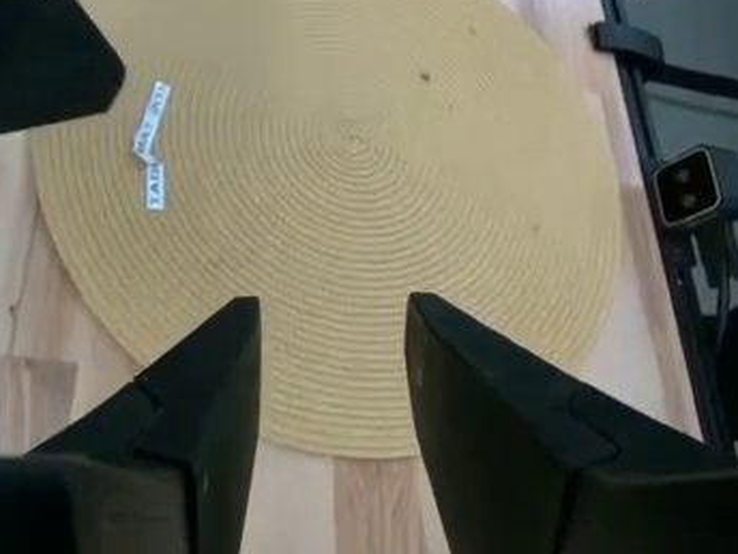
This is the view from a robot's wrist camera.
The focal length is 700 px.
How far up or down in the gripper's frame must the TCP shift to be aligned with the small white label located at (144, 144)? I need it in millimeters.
46 millimetres down.
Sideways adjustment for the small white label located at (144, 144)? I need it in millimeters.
86 millimetres left.
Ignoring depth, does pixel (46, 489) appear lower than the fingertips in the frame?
Yes.
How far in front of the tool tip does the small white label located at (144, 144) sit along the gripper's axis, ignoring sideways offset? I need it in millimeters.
Roughly 289 millimetres.
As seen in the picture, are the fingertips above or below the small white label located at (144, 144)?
Below.
